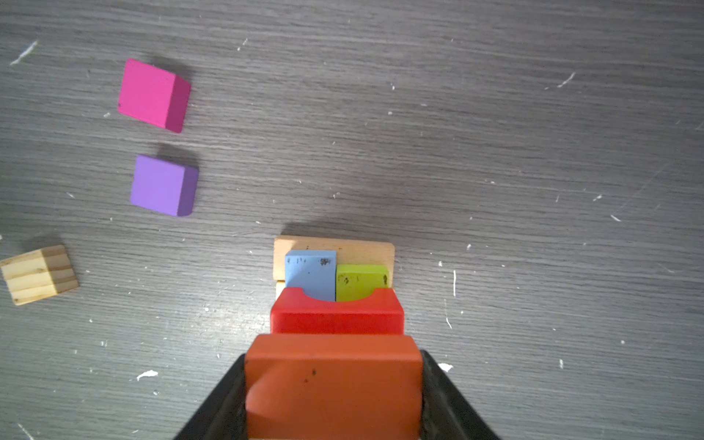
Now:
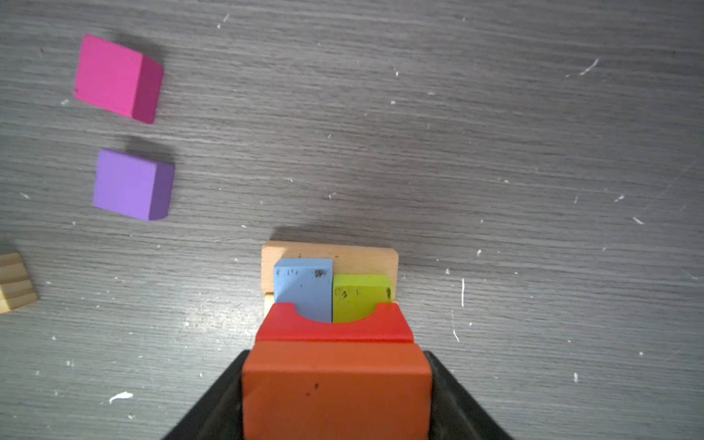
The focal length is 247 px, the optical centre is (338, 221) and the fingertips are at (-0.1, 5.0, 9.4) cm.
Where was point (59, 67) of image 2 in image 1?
[103, 85]
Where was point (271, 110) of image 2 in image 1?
[282, 121]
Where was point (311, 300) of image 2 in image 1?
[317, 285]
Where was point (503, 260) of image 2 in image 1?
[491, 253]
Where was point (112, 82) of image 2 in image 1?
[149, 98]
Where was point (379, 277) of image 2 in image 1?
[377, 266]
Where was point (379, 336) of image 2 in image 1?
[375, 311]
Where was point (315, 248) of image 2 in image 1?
[321, 241]
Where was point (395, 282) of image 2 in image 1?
[391, 271]
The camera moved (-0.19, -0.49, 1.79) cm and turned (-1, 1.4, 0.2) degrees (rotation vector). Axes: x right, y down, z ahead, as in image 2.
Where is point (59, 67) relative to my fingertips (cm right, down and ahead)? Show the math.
Same point in image 1: (103, 85)
Lens distortion: small
Corrected for the turn = (103, 85) rotated by (1, -1.4, -0.2) degrees = (88, 77)
Disparity in x = 88 - 59 = 29 px
Pixels from centre = 88 - 338 = -250 px
Depth = (focal length × move right - pixels from centre × move ahead) / disparity = (247 × (-0.19) - (-250) × 1.79) / 29 = (-46.93 - (-447.5)) / 29 = 400.57 / 29 = 13.8 cm
Right of the camera ≈ -15.6 cm
Down from the camera ≈ -8.2 cm
Offset = (right, down, depth) - fingertips = (-15.6, -8.2, 13.8) - (-0.1, 5.0, 9.4) = (-15.5, -13.2, 4.4) cm
If I closed now, would that point be between the fingertips? no
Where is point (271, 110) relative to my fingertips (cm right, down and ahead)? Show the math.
Same point in image 1: (282, 121)
Lens distortion: small
Corrected for the turn = (282, 121) rotated by (1, -1.4, -0.2) degrees = (275, 116)
Disparity in y = 116 - 110 = 6 px, too small to triangulate
Depth ≈ 13.8 cm
Right of the camera ≈ -3.7 cm
Down from the camera ≈ -5.8 cm
Offset = (right, down, depth) - fingertips = (-3.7, -5.8, 13.8) - (-0.1, 5.0, 9.4) = (-3.6, -10.8, 4.4) cm
If I closed now, would that point be between the fingertips? no
